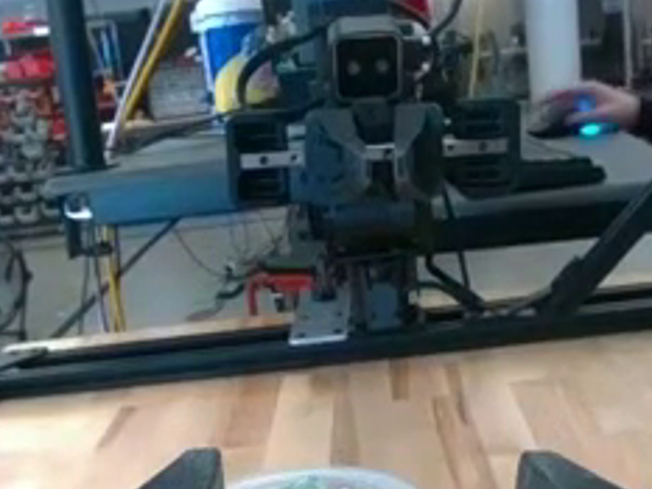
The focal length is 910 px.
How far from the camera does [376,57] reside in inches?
21.28

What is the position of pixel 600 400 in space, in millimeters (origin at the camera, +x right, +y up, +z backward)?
(140, -81, -464)

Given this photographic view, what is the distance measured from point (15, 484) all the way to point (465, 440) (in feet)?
0.777

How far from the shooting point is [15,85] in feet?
11.124

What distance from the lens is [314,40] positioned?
1.824 ft

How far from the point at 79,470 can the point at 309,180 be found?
224mm

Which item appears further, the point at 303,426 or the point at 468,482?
the point at 303,426

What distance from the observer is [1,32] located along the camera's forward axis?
139.99 inches

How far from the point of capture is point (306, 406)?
0.507 metres

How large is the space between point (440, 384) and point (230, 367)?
0.471 feet

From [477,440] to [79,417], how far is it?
0.238 metres

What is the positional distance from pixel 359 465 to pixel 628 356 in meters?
0.176

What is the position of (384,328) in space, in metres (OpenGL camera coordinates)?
(0.038, -0.056, -0.600)

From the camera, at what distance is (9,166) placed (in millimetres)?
3415

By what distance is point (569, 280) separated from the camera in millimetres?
595

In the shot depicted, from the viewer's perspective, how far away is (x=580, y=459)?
0.419 m

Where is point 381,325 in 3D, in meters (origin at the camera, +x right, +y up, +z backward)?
(0.037, -0.055, -0.605)

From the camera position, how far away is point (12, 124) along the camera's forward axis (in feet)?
11.188

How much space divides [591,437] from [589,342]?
11.5 centimetres
